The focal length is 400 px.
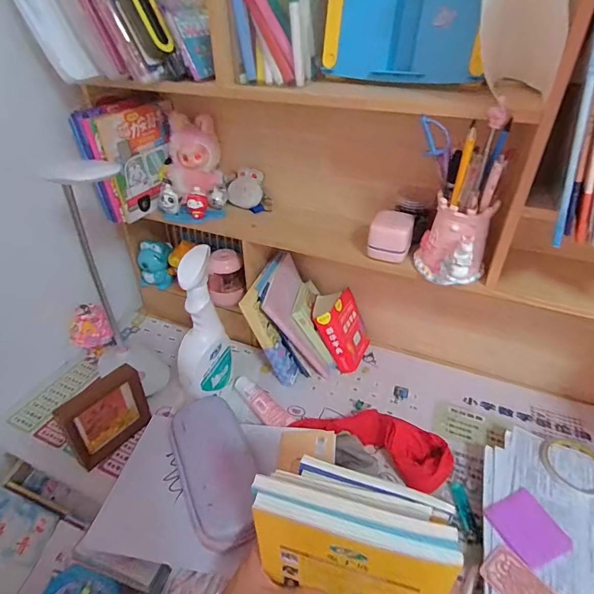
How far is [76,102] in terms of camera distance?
0.653m

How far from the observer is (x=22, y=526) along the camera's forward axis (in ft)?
1.982

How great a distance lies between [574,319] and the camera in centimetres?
62.7

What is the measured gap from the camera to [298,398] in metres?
0.717

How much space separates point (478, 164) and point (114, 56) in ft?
1.671

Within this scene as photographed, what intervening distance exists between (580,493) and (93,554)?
666 mm

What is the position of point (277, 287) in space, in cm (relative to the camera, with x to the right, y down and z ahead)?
(-3.5, -1.7, 72.0)

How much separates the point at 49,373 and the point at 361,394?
589 millimetres

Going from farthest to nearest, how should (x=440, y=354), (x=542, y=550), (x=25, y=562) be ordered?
(x=440, y=354) → (x=25, y=562) → (x=542, y=550)

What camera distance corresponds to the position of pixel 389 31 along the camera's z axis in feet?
1.661

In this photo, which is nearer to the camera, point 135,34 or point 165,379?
point 135,34

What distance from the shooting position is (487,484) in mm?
558

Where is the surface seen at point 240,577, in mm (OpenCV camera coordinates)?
(-59, 289, 411)

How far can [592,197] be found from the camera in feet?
1.242

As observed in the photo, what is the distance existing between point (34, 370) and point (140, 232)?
31.8 centimetres

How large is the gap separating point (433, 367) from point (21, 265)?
749 mm

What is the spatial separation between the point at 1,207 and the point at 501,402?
2.811ft

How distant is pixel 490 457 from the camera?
0.586 m

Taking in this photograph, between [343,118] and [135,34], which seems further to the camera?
[343,118]

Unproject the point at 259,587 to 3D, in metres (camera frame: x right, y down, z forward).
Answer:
(-0.038, 0.291, 0.400)

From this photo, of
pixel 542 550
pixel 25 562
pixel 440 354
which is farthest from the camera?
pixel 440 354

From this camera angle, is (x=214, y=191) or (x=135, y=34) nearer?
(x=135, y=34)

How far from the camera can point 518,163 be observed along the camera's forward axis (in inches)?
18.39
